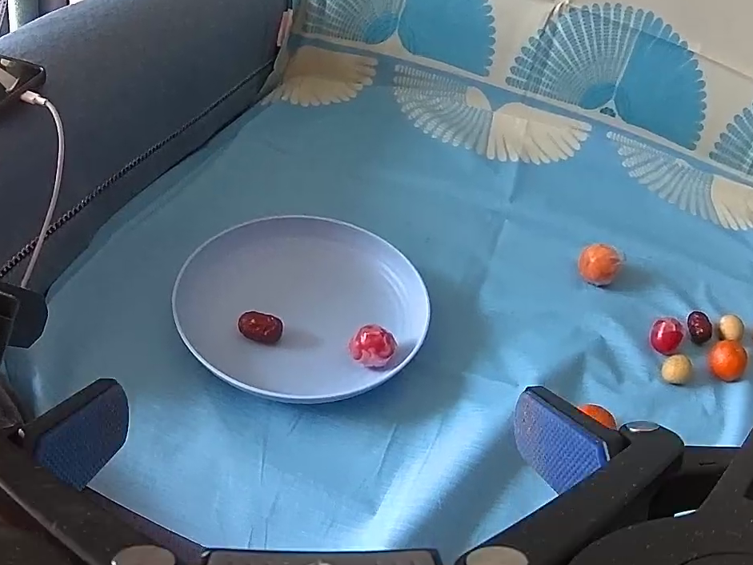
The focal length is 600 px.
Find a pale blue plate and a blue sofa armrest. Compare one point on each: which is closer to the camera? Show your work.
Pale blue plate: at (248, 264), depth ≈ 49.3 cm
Blue sofa armrest: at (136, 48), depth ≈ 54.5 cm
Depths: 49.3 < 54.5
Closer: pale blue plate
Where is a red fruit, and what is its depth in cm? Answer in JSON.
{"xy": [664, 336], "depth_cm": 43.6}
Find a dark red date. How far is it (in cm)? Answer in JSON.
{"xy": [260, 326], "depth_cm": 43.0}
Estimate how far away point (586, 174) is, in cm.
64.3
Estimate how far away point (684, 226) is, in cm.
57.4
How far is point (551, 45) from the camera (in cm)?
68.9
